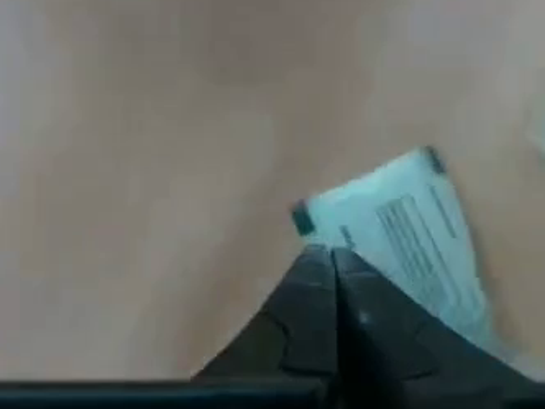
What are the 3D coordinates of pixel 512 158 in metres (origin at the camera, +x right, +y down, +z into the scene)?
(0.052, -0.010, 0.113)

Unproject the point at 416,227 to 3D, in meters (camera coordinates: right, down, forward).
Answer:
(0.030, 0.005, 0.111)

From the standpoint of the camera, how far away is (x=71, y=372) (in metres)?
0.119

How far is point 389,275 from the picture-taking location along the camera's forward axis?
111 millimetres

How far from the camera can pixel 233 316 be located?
11.7cm

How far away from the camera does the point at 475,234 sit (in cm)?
11.4

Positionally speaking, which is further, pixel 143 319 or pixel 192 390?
pixel 143 319

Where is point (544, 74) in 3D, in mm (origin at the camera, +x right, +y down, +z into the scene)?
(59, -28, 112)

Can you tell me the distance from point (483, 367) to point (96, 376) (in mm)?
87

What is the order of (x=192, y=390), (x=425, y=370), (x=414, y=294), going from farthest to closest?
1. (x=414, y=294)
2. (x=425, y=370)
3. (x=192, y=390)

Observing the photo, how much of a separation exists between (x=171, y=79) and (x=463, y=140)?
0.064 m

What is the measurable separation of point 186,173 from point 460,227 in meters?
0.059

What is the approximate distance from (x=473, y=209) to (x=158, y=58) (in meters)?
0.075

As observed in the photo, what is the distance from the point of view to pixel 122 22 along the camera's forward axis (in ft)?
0.372

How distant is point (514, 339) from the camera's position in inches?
4.55

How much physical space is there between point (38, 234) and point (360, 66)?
7.8 centimetres

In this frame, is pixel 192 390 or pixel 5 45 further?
pixel 5 45

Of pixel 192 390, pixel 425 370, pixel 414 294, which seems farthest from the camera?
pixel 414 294

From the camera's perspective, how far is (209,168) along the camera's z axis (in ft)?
0.377

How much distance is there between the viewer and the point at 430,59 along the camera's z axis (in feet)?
0.368

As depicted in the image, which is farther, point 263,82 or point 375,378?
point 263,82

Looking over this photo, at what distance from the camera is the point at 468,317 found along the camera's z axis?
11.2 cm
